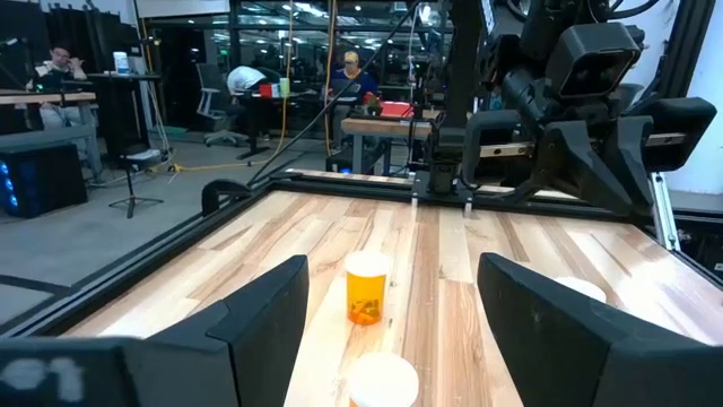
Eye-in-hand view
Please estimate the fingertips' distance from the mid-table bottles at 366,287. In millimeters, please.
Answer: 265 mm
